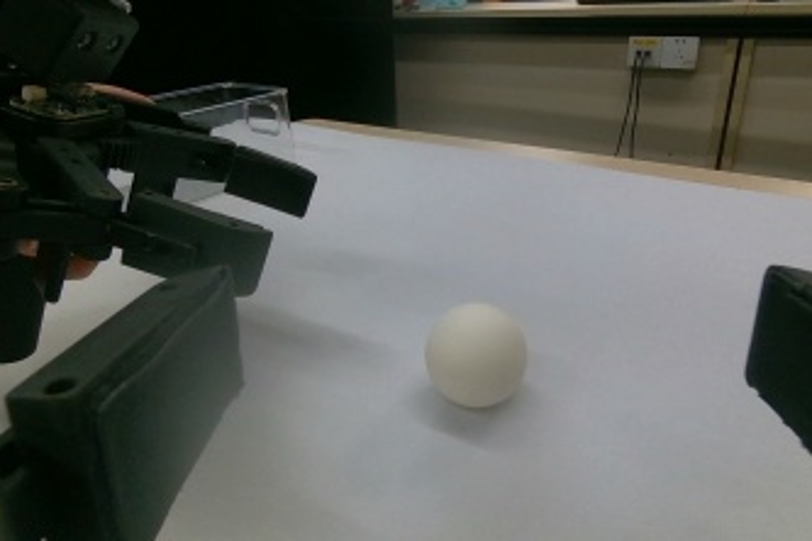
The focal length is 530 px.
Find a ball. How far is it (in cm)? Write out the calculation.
Location: (476, 354)
Edge pixels: (476, 303), (476, 408)
Span in the image = 408 − 303 = 105 px
Actual span ≈ 3.9 cm
Distance from the camera = focal length × actual span / span in the image = 530 × 3.9 / 105 = 19.7 cm
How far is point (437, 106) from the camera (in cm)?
186.7
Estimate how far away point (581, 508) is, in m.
0.170
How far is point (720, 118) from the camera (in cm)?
141.1
